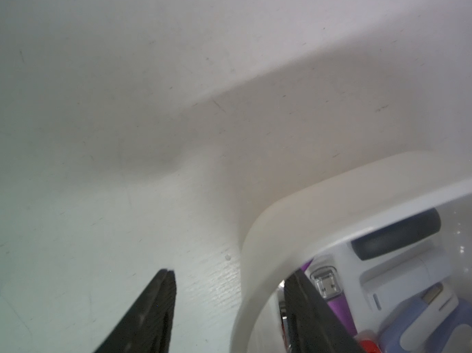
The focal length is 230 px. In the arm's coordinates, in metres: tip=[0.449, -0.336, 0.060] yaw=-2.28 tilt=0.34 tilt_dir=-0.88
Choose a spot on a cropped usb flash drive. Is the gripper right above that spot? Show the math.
Cropped usb flash drive: pixel (428, 309)
Spot straight below the gripper: (233, 279)
Offset right in the picture ≈ 0.130 m
Offset up in the picture ≈ -0.055 m
Picture right, in the arm's axes = (cos(yaw), sin(yaw)) = (cos(-2.28), sin(-2.28)) = (-0.651, -0.759)
Picture up, in the arm's axes = (-sin(yaw), cos(yaw)) = (0.759, -0.651)
Move = offset right * picture right + offset up * picture up = 0.130 * (-0.651, -0.759) + (-0.055) * (0.759, -0.651) = (-0.126, -0.063) m
New position = tip + move = (0.449, -0.336) + (-0.126, -0.063) = (0.323, -0.399) m
Length of the move = sqrt((-0.126)^2 + (-0.063)^2) = 0.141 m
Lined up (within 0.02 m)? 0.141 >= 0.02, so no
